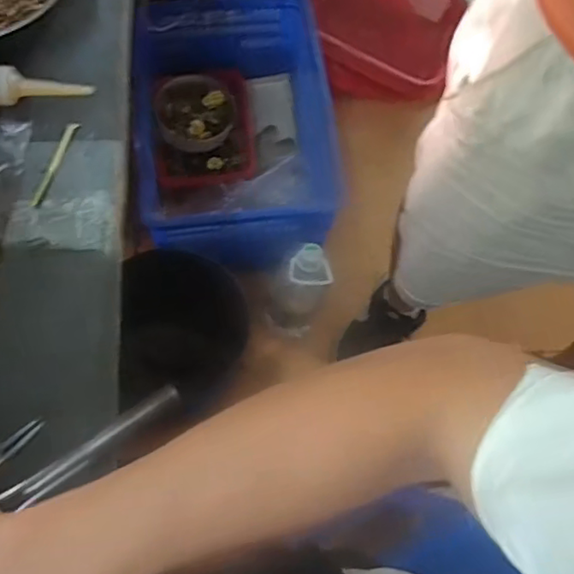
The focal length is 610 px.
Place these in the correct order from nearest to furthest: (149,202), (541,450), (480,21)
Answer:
(541,450)
(480,21)
(149,202)

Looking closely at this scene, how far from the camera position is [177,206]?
1.26m

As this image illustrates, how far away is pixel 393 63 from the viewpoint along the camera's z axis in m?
1.36

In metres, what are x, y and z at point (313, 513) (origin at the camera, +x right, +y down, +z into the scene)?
(0.014, 0.123, 0.333)

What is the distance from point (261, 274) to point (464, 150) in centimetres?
66.4

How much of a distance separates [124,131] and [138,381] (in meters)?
0.47

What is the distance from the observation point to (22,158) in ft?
1.57

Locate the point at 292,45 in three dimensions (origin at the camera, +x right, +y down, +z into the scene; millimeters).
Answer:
(11, -496, 1260)

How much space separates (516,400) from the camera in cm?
27.6

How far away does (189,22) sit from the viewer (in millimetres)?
1219

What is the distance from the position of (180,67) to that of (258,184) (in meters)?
0.31

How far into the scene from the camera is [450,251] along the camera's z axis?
659 mm

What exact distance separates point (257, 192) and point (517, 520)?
38.66 inches

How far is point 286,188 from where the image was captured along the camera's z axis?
118.1 centimetres

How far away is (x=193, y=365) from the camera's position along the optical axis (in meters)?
0.93

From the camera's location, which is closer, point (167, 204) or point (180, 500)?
point (180, 500)

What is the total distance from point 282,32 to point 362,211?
44.4cm

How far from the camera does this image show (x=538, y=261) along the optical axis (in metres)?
0.60

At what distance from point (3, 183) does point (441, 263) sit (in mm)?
456

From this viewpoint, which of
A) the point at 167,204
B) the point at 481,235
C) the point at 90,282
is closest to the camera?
the point at 90,282

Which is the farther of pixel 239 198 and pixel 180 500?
pixel 239 198

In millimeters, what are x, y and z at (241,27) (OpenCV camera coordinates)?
(-94, -532, 1247)

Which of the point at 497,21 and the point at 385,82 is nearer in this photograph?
the point at 497,21
